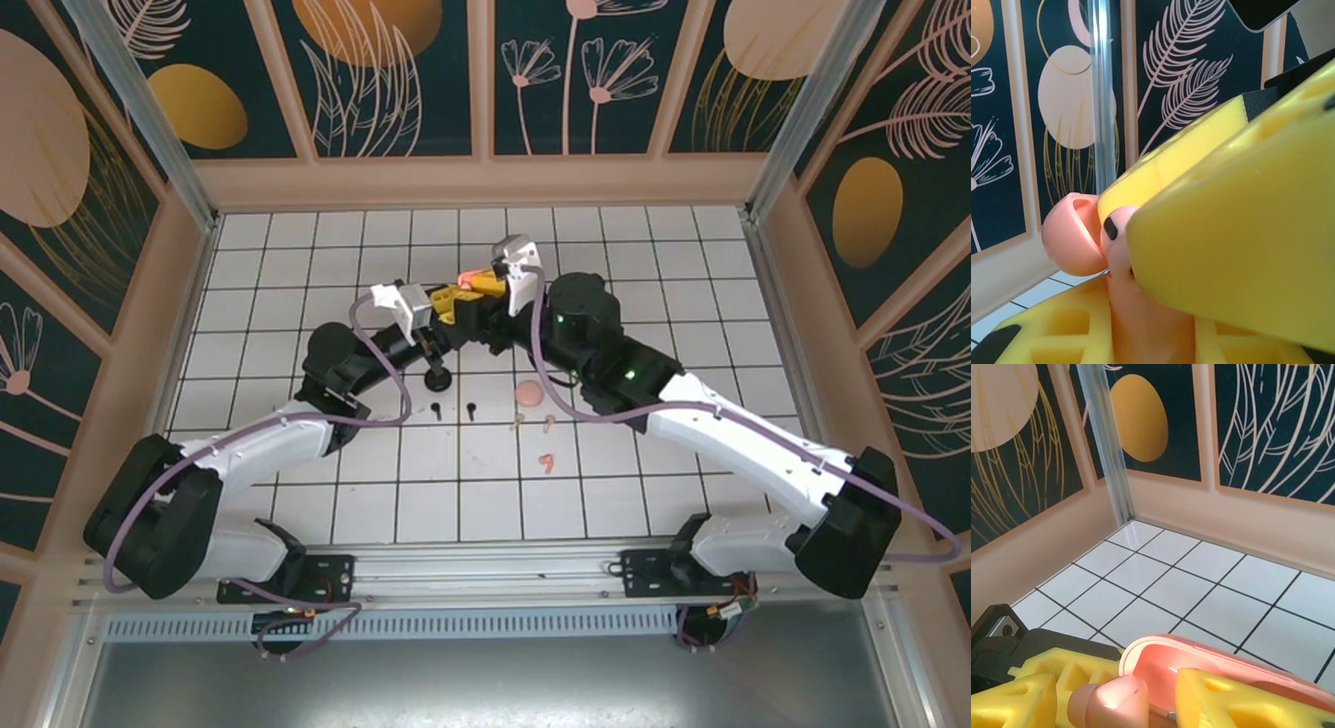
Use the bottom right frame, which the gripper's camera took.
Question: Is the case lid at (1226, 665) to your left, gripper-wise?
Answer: no

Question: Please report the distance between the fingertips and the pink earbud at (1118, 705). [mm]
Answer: approx. 12 mm

